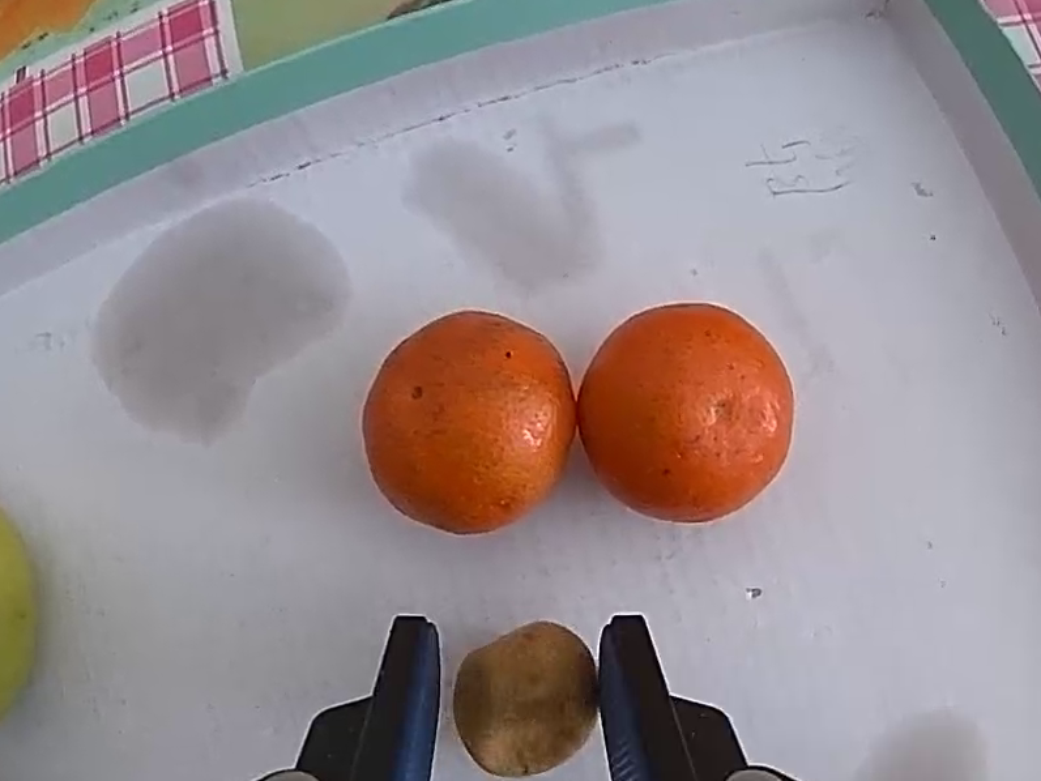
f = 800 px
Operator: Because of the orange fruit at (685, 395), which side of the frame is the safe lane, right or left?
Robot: left
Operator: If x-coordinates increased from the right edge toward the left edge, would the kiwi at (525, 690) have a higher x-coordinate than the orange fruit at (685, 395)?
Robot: yes
